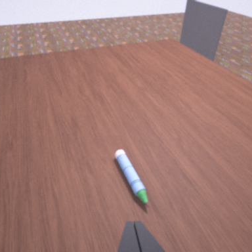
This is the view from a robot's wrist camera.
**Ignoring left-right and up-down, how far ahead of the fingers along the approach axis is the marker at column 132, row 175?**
Approximately 179 mm.

